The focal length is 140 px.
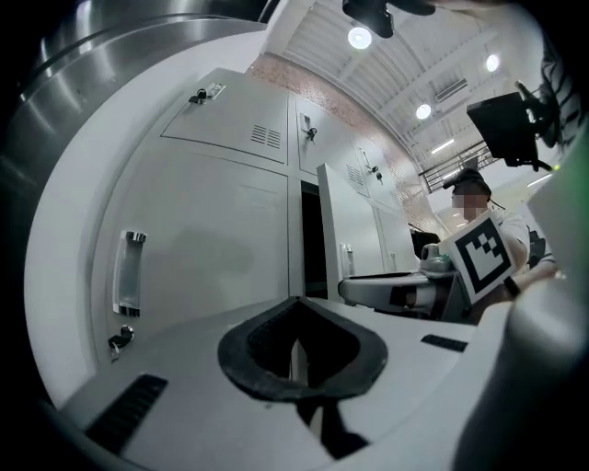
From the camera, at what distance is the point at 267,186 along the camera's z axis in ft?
0.77

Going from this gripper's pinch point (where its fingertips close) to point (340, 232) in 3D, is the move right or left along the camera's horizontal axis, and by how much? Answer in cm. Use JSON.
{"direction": "right", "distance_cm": 5.8}

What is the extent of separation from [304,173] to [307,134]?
0.520 ft

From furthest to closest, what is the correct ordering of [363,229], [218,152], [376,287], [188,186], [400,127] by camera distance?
[400,127], [363,229], [218,152], [188,186], [376,287]

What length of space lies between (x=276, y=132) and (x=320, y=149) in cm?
13.2

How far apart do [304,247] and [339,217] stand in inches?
3.03

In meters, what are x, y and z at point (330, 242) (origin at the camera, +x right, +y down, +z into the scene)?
(0.050, 0.011, 0.191)

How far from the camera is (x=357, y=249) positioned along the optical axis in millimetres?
233

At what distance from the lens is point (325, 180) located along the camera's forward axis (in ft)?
0.71

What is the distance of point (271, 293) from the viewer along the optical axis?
18.8cm

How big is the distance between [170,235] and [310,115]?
1.721 feet

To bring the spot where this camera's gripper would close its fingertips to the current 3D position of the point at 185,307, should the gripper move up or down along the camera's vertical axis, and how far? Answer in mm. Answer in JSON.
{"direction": "down", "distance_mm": 36}

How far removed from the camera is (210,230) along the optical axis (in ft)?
0.56

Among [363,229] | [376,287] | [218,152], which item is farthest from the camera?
[363,229]

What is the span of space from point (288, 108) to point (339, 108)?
2.11 meters

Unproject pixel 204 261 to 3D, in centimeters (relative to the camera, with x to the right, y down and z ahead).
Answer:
(-11.6, 3.5, 15.8)

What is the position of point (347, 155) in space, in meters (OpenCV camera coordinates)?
(0.174, -0.264, 0.414)

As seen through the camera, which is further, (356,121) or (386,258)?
(356,121)

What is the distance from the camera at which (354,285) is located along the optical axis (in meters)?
0.15

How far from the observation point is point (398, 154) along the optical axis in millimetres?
2748

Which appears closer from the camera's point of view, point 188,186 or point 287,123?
point 188,186

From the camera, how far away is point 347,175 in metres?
0.38

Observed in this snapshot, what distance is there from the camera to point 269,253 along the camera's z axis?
0.667ft

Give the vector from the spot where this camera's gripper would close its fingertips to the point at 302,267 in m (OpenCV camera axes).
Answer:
(0.003, 0.000, 0.113)

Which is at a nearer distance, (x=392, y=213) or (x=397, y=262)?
(x=397, y=262)

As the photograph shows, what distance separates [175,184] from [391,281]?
29.7 centimetres

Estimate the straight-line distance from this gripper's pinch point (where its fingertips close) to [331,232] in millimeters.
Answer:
110
